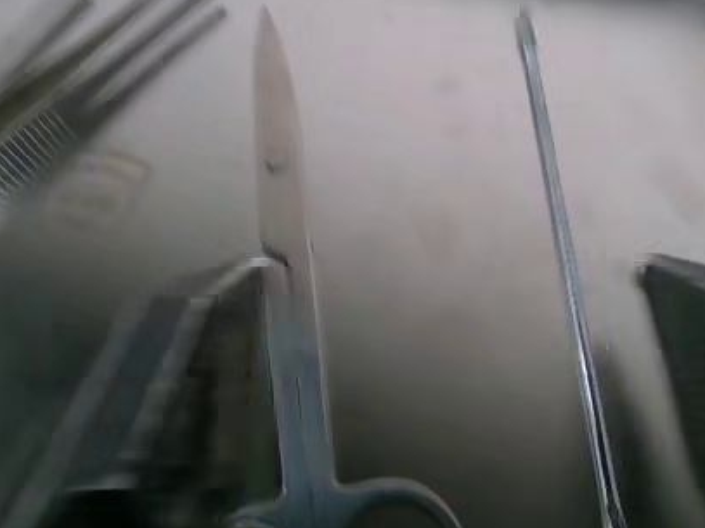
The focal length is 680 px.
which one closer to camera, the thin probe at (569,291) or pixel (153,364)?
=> Pixel (153,364).
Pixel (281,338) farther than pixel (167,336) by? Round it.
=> 4 cm.
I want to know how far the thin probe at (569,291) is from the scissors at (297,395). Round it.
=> 5 cm.
